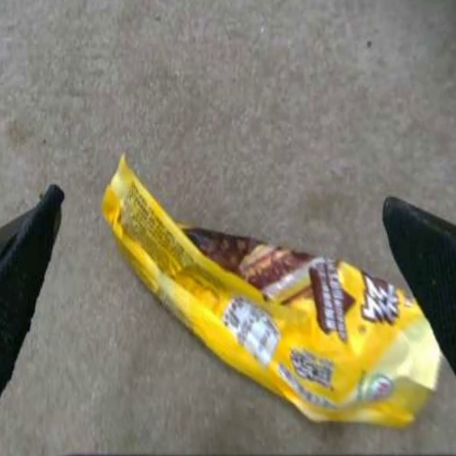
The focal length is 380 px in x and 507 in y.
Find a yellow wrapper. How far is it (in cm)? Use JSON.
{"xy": [323, 333], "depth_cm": 22.7}
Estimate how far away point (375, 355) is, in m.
0.21
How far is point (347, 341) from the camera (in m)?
0.22
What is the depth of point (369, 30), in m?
0.28
